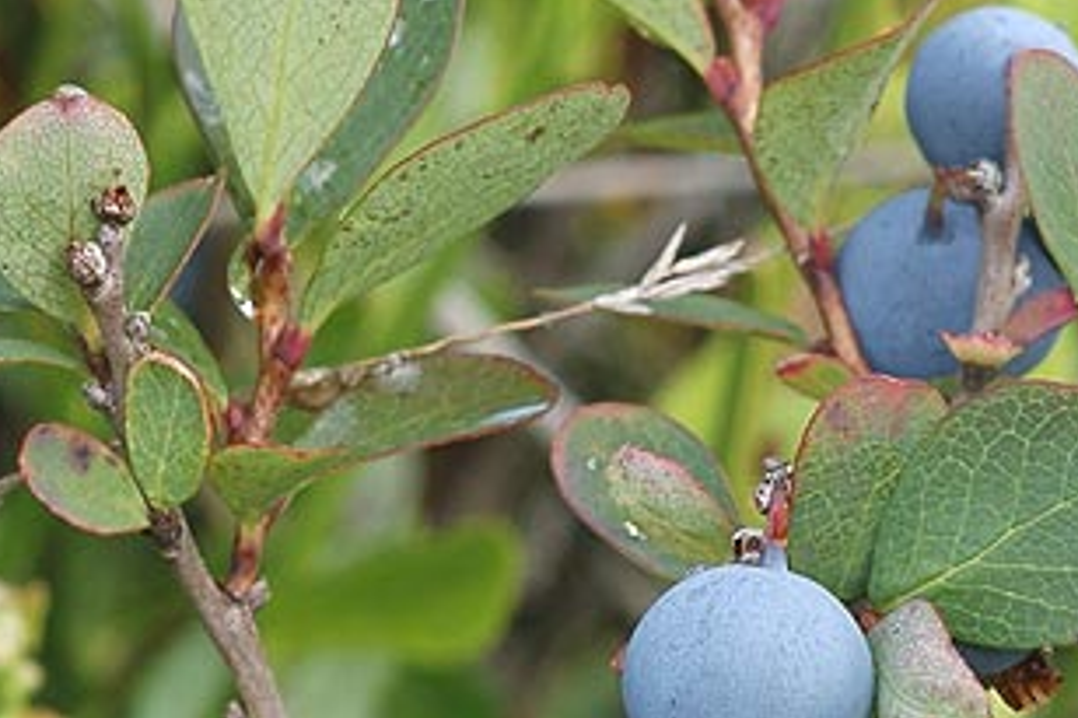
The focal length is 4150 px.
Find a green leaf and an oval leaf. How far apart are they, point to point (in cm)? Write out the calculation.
Green leaf: at (386, 422), depth ~ 14.4 cm
Oval leaf: at (456, 190), depth ~ 13.9 cm
Gap in the image plane ~ 0.8 cm
Depth gap = 14.4 - 13.9 = 0.5 cm
Total distance = sqrt(gap in the image plane**2 + depth gap**2) = sqrt(0.8**2 + 0.5**2) = 0.9 cm
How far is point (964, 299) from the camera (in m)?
0.145
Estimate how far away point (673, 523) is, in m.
0.137
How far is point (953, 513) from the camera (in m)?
0.132
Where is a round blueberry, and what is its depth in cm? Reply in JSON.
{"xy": [750, 677], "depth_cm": 12.6}
